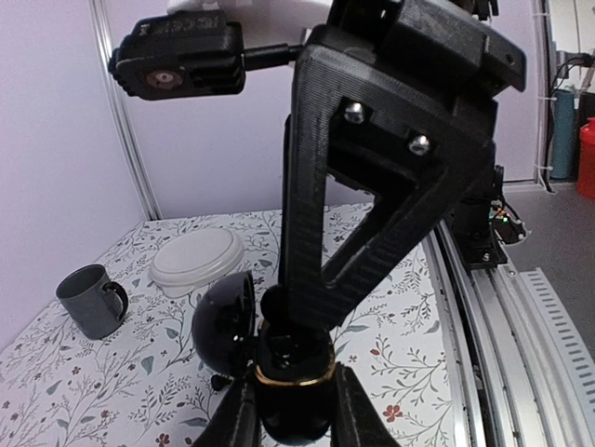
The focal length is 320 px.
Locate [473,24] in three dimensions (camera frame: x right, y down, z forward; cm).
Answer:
(5.0, -5.5, 6.8)

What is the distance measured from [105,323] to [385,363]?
39.0 centimetres

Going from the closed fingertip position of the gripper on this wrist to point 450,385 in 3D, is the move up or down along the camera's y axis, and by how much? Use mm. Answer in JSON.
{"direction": "down", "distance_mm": 110}

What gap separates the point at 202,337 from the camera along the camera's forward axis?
0.258 feet

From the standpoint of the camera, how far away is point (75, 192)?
614mm

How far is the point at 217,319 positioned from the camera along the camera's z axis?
8.3 centimetres

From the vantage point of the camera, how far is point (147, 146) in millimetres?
780

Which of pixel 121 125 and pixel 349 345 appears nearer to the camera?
pixel 349 345

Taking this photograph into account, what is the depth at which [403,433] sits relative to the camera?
0.224 metres

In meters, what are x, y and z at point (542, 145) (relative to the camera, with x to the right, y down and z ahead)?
(0.557, -0.166, 0.551)

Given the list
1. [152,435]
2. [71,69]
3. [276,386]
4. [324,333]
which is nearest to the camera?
[276,386]

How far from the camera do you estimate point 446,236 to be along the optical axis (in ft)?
1.595

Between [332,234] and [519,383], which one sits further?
[332,234]

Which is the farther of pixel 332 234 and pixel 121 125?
pixel 121 125

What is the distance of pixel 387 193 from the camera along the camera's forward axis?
0.344 feet

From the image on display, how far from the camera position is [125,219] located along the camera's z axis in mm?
775

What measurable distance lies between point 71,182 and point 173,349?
0.494 meters

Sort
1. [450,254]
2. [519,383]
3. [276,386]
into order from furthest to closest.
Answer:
[450,254] → [519,383] → [276,386]

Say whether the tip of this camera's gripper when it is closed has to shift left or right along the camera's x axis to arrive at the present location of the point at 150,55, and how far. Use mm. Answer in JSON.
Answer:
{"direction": "left", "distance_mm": 52}

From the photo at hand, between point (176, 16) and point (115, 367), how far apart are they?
0.420 metres

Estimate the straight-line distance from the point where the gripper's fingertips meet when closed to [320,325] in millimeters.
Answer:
22

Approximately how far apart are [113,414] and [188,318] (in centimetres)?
17.7

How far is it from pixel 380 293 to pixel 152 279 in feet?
1.309

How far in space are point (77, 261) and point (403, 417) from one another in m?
0.707

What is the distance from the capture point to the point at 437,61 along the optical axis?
0.073 metres

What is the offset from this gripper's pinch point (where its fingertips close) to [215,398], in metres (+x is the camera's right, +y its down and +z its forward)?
(-0.085, 0.139, 0.202)

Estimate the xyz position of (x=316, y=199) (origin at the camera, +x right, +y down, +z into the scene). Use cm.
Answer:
(0.6, -0.5, 8.6)
